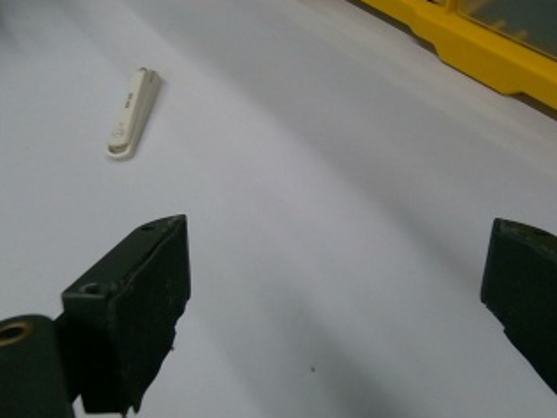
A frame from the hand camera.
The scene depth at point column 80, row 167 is 24 cm.
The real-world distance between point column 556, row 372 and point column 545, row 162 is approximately 16 cm.
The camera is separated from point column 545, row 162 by 20 cm.
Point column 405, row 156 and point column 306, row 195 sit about 6 cm from each other.
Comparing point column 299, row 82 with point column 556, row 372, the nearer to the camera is point column 556, row 372.
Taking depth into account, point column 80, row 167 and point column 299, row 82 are 15 cm apart.
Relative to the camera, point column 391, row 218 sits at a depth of 19 cm.
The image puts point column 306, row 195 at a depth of 20 cm.
